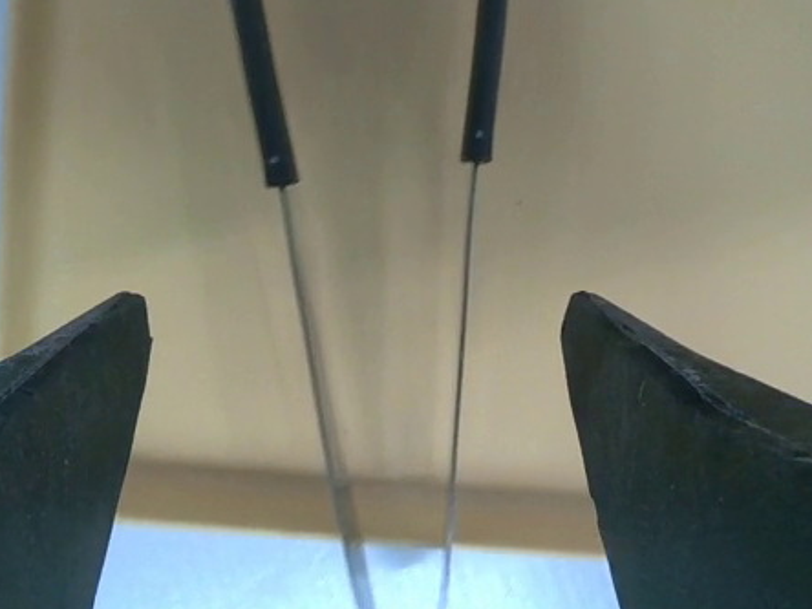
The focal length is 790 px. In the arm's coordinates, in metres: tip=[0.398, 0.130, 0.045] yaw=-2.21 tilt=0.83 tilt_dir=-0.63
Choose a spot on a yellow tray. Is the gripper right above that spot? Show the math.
Yellow tray: pixel (737, 180)
Spot straight below the gripper: (359, 279)
Error right in the image ≈ 0.090 m
Error up in the image ≈ 0.023 m
Image right, in the arm's axes = (cos(yaw), sin(yaw)) = (cos(-2.21), sin(-2.21)) = (-0.597, -0.803)
Image up, in the arm's axes = (-sin(yaw), cos(yaw)) = (0.803, -0.597)
Move = error right * image right + error up * image up = 0.090 * (-0.597, -0.803) + 0.023 * (0.803, -0.597) = (-0.035, -0.086) m
Target = tip + move = (0.398, 0.130) + (-0.035, -0.086) = (0.363, 0.044) m
Length of the move = sqrt((-0.035)^2 + (-0.086)^2) = 0.093 m
Lined up (within 0.02 m)? 0.093 >= 0.02, so no
